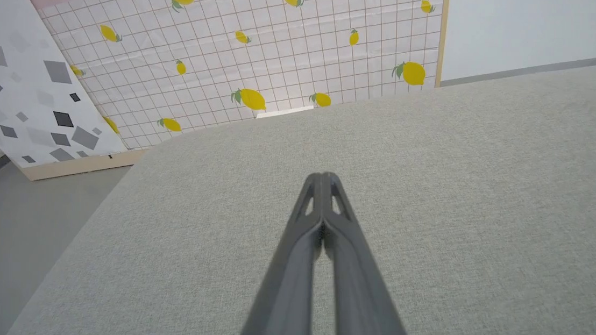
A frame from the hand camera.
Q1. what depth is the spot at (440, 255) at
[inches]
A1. 7.9 inches

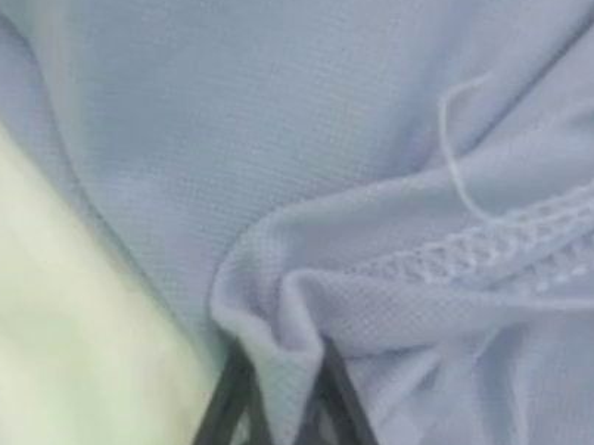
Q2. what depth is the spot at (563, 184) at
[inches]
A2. 4.4 inches

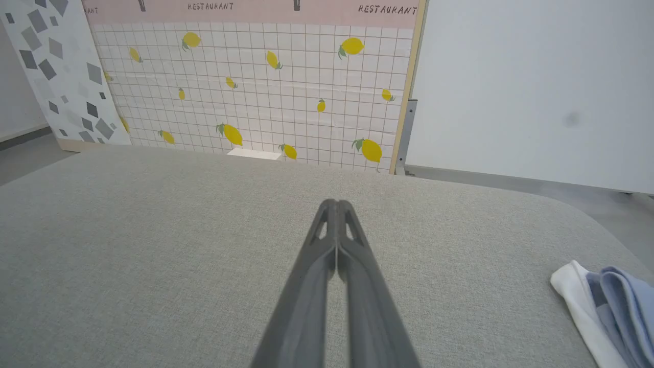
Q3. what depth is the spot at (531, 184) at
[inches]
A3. 43.5 inches

